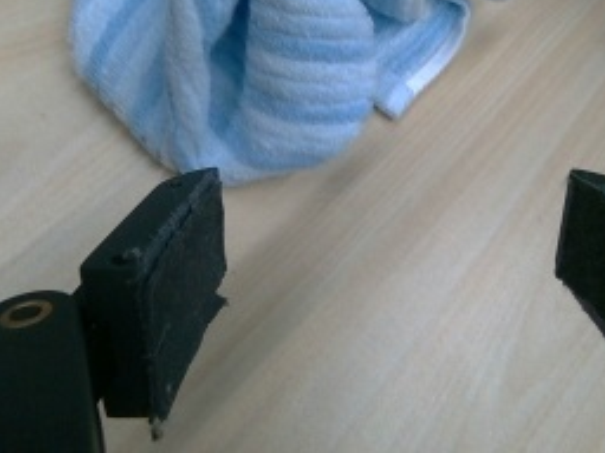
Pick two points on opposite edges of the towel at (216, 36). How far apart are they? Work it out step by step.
True size ≈ 14.8 cm
Edges: (72, 36), (464, 36)
Size in pixels = 464 - 72 = 392 px
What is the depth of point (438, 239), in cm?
18.6
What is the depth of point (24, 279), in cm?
14.2
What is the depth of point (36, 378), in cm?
5.4
